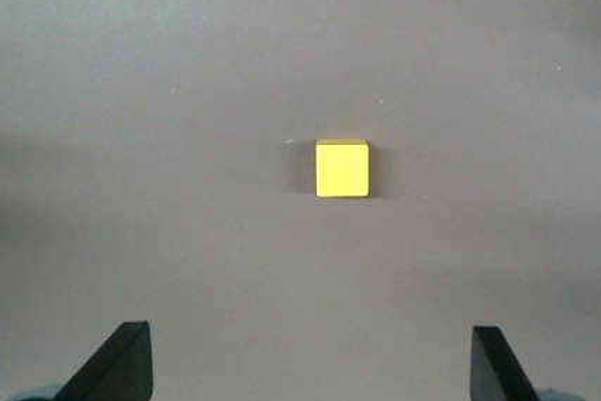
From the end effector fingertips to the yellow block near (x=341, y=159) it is 353 mm.
